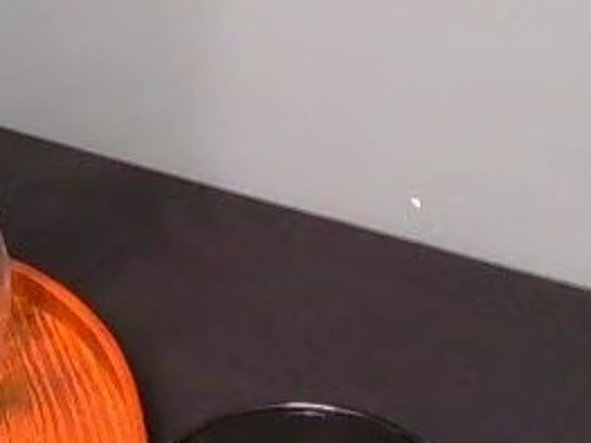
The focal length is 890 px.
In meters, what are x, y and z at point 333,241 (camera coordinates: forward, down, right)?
(0.404, 0.010, 0.017)

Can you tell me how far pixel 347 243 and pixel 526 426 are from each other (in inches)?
5.43

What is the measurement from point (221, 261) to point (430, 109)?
0.111 metres

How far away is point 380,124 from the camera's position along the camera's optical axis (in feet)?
1.280

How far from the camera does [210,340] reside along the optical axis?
339mm

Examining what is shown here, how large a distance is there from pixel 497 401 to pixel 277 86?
7.28 inches

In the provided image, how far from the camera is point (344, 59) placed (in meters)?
0.386

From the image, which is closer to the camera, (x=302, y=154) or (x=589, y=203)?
(x=589, y=203)

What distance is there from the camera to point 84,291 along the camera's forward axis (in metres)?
0.377

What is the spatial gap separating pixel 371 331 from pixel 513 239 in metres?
0.079

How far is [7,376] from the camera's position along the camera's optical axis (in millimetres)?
318

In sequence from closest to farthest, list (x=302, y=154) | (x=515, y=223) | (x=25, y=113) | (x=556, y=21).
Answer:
(x=556, y=21)
(x=515, y=223)
(x=302, y=154)
(x=25, y=113)

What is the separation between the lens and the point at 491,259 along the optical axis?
386mm

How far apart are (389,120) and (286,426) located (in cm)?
21.4

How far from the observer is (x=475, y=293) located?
0.360 m

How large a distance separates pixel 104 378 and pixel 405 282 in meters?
0.131

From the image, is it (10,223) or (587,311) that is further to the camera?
(10,223)

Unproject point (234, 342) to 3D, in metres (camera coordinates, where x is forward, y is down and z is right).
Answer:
(0.337, 0.047, -0.023)

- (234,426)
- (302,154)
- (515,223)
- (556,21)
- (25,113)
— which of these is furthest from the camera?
(25,113)

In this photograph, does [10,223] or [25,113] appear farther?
[25,113]

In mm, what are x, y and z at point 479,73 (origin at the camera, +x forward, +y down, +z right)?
(353, -57, 71)

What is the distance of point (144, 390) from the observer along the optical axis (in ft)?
1.029

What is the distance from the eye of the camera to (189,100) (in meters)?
0.450
